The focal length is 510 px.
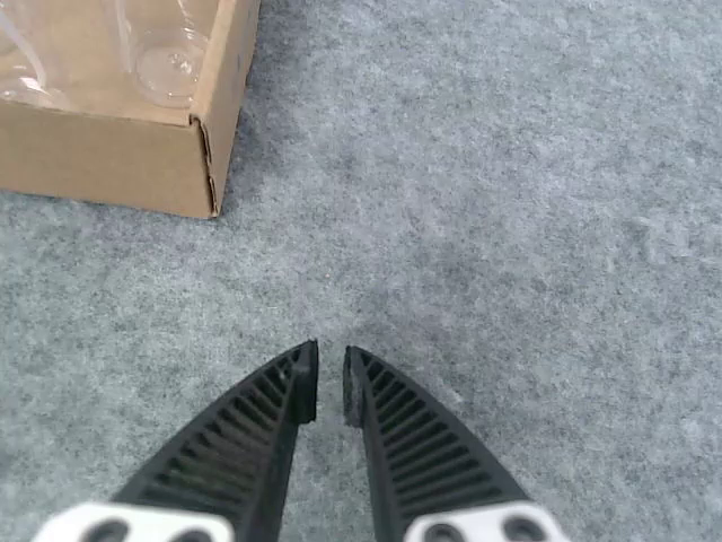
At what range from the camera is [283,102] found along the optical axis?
20.7 centimetres

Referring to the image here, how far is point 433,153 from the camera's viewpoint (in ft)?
0.692

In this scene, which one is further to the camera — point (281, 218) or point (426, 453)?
point (281, 218)

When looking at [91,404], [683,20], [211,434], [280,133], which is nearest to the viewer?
[211,434]

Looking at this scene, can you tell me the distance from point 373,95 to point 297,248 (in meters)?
0.078

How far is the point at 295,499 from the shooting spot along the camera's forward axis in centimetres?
15.5

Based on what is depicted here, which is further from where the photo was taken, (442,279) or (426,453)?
(442,279)

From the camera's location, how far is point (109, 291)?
0.169m

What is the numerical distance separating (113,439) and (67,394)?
0.020 meters

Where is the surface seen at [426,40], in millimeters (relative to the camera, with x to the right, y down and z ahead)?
(25, -106, 233)

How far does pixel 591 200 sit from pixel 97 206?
7.60 inches

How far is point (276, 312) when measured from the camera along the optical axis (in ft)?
0.576

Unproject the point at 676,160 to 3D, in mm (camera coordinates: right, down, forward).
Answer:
(140, -51, 234)

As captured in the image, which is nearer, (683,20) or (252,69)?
(252,69)

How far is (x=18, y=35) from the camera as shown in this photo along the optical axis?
7.15 inches

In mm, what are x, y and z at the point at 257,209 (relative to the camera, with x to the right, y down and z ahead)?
(-42, -23, 188)

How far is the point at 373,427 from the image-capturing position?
0.107 metres

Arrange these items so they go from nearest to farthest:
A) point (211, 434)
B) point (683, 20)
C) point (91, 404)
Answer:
point (211, 434), point (91, 404), point (683, 20)

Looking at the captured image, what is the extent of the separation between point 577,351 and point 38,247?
19.2 centimetres

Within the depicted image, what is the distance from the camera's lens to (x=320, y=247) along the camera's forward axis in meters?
0.187

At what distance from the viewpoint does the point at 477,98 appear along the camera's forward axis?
0.740 ft

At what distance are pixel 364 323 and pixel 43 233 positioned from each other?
11.3 centimetres

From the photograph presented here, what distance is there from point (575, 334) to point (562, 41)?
0.483 ft
